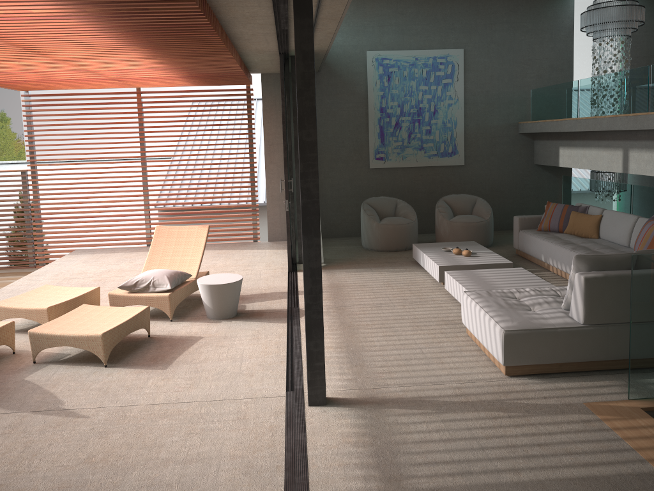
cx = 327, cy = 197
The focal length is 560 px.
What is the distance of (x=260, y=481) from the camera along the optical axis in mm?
3018

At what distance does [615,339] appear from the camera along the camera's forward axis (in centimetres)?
413

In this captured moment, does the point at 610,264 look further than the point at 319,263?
Yes

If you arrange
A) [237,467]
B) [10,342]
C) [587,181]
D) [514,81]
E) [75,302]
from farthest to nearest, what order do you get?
1. [514,81]
2. [587,181]
3. [75,302]
4. [10,342]
5. [237,467]

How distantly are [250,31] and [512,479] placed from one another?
482cm

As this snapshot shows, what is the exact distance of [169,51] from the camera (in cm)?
598

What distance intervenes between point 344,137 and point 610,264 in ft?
20.7

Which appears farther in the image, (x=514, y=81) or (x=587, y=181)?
(x=514, y=81)

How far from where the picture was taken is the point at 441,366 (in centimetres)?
439

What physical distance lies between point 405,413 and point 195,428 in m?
1.35

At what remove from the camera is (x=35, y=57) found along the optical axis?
6.11 metres

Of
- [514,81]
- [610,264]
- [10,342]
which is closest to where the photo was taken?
[610,264]

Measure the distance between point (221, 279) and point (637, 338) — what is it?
3785 mm

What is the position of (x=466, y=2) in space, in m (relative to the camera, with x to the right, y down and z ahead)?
(2.45, -3.44, 9.93)

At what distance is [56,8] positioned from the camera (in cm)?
396

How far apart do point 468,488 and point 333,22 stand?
4333 millimetres

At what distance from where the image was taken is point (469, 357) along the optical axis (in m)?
4.55

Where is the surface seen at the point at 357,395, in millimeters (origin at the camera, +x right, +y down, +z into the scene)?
(217, 1379, 3948)

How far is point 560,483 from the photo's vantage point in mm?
2892

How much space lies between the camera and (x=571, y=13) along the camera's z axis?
33.0 ft

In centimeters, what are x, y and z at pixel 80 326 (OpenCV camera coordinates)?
(-213, 111, 487)

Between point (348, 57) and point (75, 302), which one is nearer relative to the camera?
point (75, 302)

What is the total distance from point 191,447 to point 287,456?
0.61m
